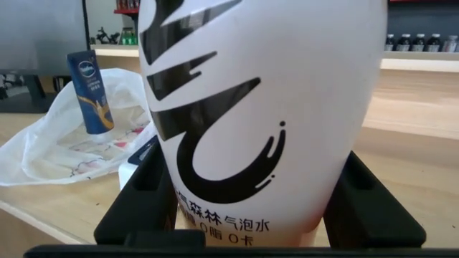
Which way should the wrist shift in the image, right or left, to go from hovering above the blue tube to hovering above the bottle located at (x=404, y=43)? Right
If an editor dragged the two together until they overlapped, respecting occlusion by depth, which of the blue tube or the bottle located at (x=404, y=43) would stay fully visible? The blue tube
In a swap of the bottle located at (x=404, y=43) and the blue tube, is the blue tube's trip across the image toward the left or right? Right
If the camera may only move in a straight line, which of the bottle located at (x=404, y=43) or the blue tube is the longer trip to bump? The bottle
